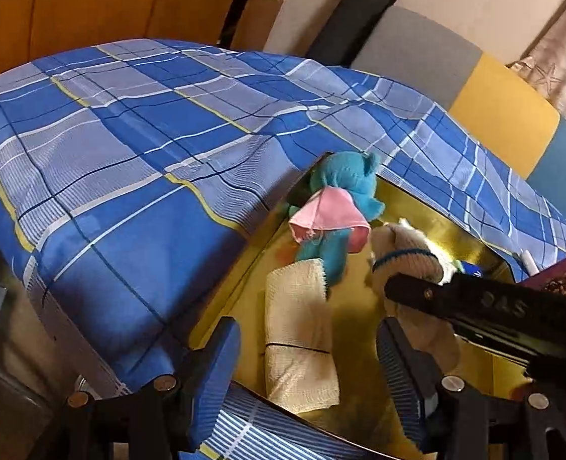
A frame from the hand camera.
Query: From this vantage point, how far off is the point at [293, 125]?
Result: 450 mm.
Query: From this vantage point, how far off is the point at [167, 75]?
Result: 477 mm.
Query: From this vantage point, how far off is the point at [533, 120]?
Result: 772 mm.
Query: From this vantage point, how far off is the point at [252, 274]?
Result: 242 mm.
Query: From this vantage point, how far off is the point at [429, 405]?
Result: 66 mm.
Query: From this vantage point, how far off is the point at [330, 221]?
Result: 265 mm.
